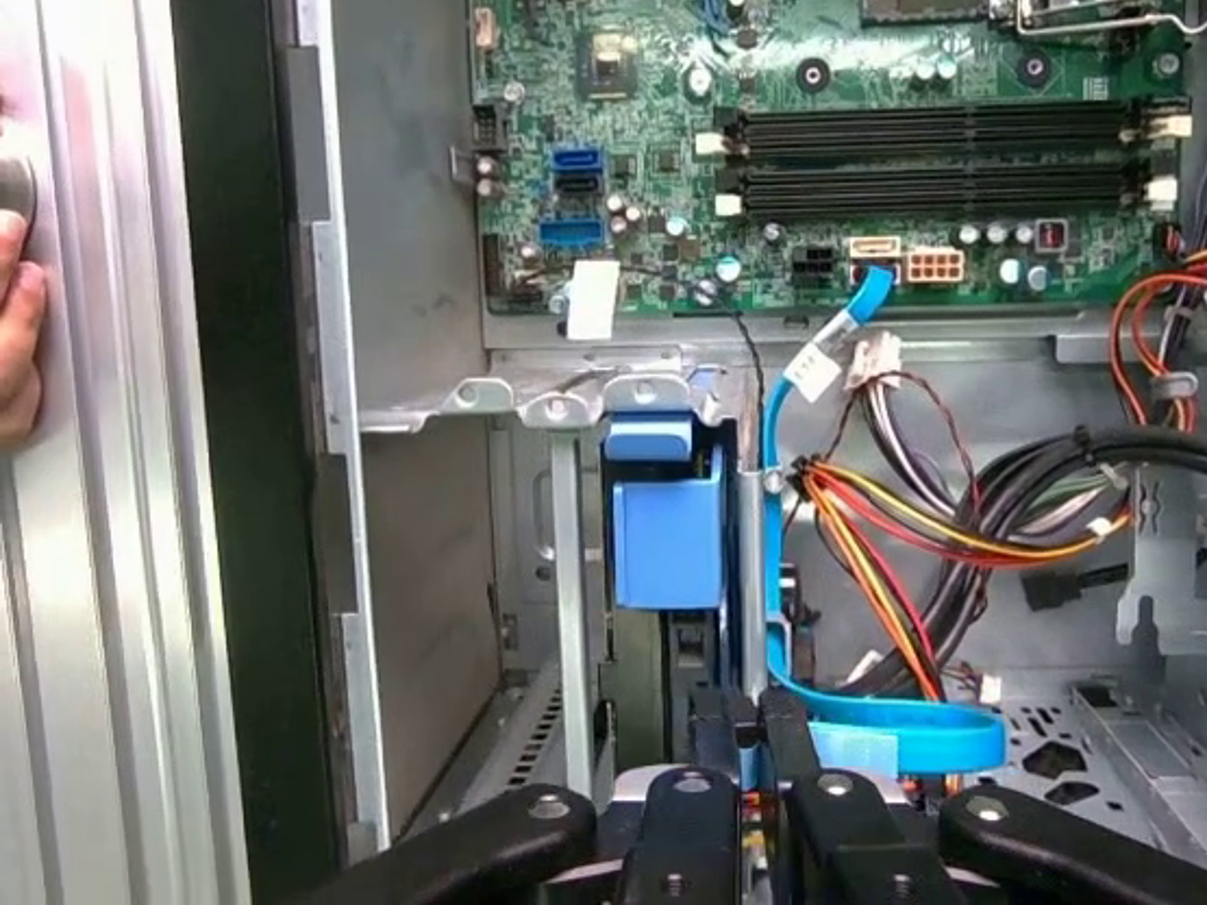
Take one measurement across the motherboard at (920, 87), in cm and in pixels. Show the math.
Actual span ~ 24.5 cm
Edges: (473, 87), (1184, 87)
Apparent span = 1184 - 473 = 711 px
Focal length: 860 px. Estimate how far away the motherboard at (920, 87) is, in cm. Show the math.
Distance = focal length * actual span / apparent span = 860 * 24.5 / 711 = 29.6 cm
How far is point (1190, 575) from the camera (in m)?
0.27
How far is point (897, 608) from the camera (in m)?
0.26
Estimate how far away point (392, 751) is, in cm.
22.2
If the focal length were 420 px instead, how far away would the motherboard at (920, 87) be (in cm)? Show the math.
Distance = focal length * actual span / apparent span = 420 * 24.5 / 711 = 14.5 cm
